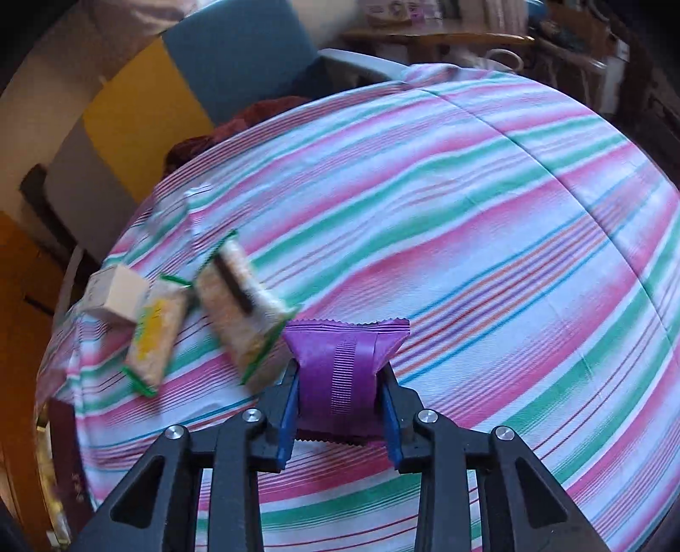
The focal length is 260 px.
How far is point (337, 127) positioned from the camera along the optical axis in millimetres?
251

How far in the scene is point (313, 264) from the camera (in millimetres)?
177

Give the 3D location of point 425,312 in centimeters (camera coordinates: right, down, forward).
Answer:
(4.9, 0.9, 14.1)

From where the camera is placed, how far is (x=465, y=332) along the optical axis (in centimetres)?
12.9

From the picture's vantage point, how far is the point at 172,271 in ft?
0.760

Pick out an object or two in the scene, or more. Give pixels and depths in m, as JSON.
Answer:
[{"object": "striped worktop", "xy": [510, 255], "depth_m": 0.137}, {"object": "purple packet", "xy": [340, 365], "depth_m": 0.101}]

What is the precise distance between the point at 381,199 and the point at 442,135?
0.107m

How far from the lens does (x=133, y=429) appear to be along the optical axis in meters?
0.167

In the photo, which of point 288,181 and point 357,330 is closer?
point 357,330

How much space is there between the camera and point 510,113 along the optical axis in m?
0.193

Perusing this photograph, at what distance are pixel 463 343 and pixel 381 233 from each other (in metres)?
0.089

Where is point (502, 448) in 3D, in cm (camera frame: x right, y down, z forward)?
(4.9, 4.5, 5.7)

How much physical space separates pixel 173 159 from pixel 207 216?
34.8cm

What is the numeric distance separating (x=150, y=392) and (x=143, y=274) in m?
0.153

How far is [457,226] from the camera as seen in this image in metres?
0.156

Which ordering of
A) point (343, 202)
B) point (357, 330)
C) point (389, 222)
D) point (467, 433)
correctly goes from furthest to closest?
point (343, 202) > point (389, 222) > point (357, 330) > point (467, 433)

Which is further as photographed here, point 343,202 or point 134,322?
point 134,322

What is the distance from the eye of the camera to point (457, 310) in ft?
0.443
